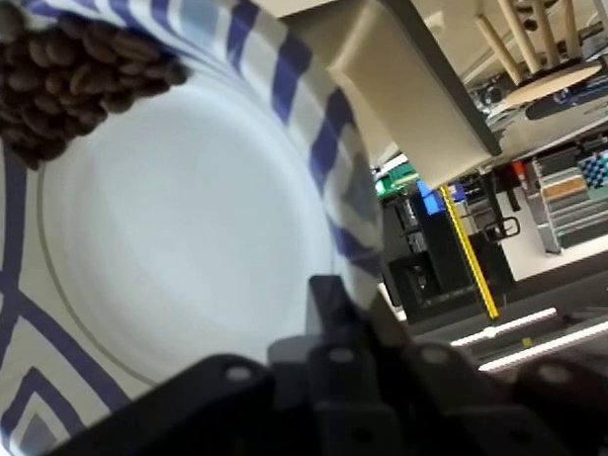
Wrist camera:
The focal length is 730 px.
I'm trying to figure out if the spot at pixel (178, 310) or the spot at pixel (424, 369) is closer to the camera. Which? The spot at pixel (424, 369) is nearer.
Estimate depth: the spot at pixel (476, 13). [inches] It's about 137.6 inches away.
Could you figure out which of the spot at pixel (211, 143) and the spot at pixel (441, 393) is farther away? It's the spot at pixel (211, 143).
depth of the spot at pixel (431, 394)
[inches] Approximately 4.6 inches.
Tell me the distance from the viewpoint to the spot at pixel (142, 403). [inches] Estimated at 4.3 inches.
